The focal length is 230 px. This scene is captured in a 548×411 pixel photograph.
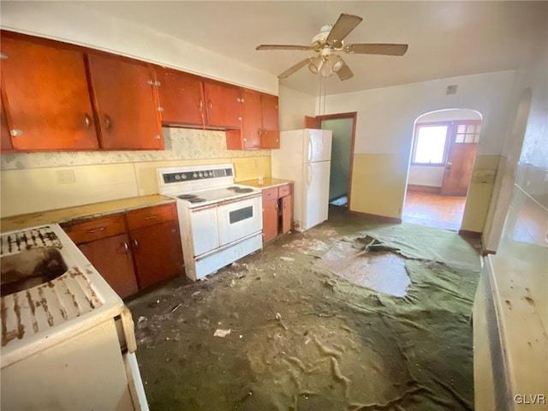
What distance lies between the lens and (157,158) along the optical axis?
261cm

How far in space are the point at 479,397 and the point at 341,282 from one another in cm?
134

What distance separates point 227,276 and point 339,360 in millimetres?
1436

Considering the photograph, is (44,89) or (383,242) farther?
(383,242)

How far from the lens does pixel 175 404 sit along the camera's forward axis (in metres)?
1.33

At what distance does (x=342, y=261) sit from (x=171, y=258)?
6.61 ft

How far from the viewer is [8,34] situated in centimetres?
156

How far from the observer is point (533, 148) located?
134 centimetres

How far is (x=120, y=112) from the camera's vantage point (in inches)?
81.4

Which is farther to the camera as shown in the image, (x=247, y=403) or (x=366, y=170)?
(x=366, y=170)

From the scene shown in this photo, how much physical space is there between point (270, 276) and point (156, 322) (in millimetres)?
1170

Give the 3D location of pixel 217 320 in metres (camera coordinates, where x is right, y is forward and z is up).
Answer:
(-0.48, 1.95, -0.98)

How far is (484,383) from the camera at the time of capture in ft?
3.54

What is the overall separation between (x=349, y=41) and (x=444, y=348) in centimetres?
283

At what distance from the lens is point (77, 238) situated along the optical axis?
181 cm

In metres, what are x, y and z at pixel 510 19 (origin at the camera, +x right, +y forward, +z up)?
(1.99, 1.91, 1.56)

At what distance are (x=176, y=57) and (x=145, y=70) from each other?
1.22 ft

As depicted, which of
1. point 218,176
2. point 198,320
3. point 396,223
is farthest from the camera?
point 396,223

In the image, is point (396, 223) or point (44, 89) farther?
point (396, 223)

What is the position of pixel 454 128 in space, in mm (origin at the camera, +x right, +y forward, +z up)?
(4651, 5871, 1999)

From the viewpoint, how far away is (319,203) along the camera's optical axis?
13.4ft

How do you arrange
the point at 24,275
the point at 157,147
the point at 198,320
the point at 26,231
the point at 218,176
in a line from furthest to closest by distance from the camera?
the point at 218,176
the point at 157,147
the point at 198,320
the point at 26,231
the point at 24,275

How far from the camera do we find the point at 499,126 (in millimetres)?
3246
